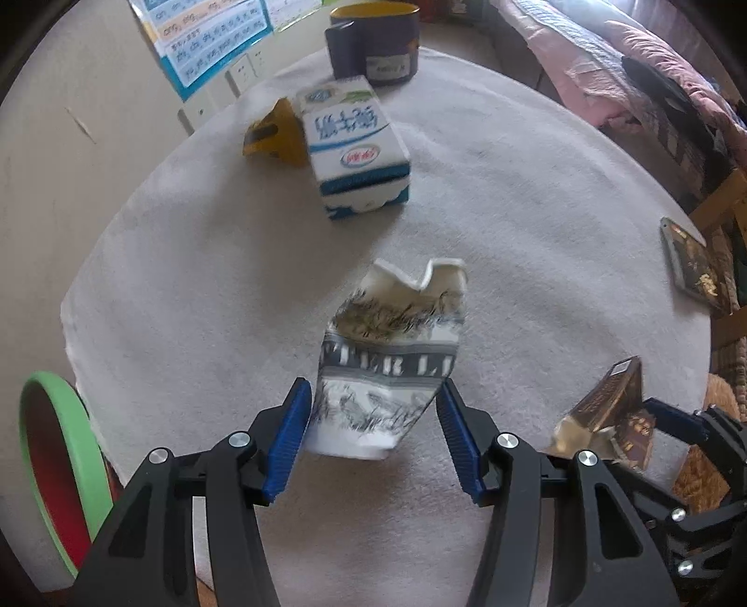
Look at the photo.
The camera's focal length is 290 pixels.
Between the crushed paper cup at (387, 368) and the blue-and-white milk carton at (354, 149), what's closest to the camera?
the crushed paper cup
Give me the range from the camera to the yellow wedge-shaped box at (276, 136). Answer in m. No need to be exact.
roughly 0.16 metres
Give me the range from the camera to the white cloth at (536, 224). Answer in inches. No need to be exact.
roughly 6 inches
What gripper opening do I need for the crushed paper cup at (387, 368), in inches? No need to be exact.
roughly 2 inches
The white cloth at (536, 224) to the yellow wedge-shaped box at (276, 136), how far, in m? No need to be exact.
roughly 0.19 metres
